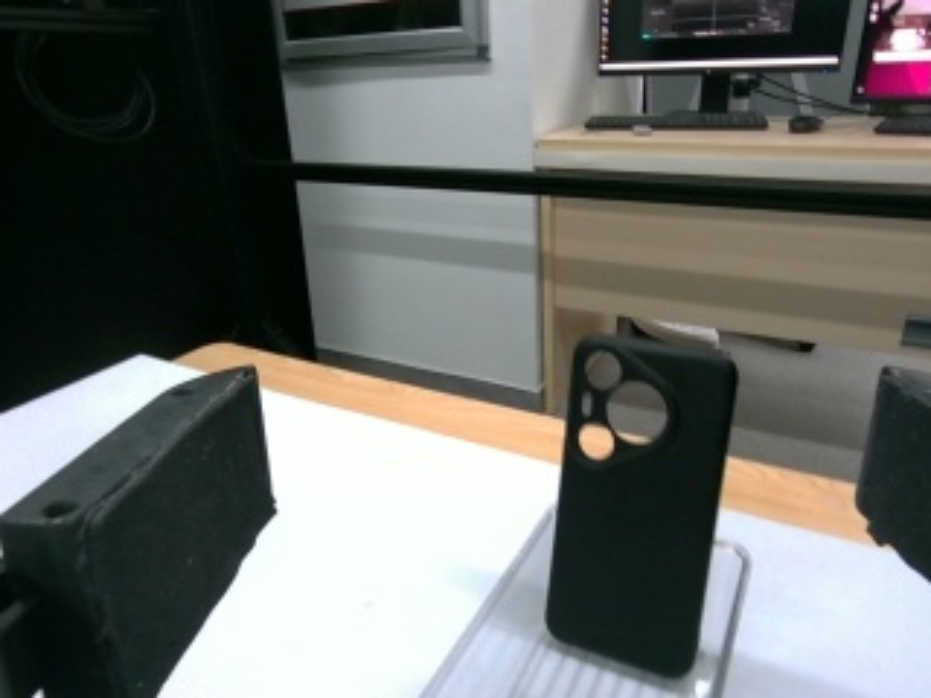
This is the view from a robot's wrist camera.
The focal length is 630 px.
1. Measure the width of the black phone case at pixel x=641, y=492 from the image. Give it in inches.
2.9 inches.
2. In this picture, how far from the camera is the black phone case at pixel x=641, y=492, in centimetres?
29.9 centimetres.
